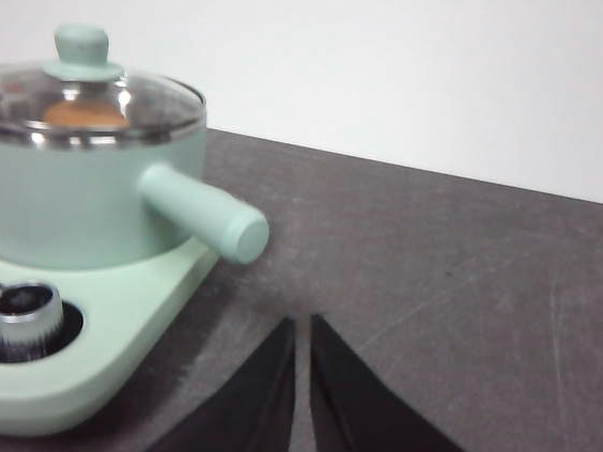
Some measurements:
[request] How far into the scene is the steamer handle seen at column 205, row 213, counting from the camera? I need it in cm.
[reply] Around 25.7 cm
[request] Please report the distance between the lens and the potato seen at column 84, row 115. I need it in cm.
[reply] Around 27.0 cm
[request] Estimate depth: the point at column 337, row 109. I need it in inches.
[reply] Around 27.5 in
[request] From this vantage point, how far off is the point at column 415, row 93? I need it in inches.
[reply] Around 26.3 in
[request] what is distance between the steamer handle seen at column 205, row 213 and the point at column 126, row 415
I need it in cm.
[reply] Around 12.6 cm
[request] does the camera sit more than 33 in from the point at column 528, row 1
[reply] No
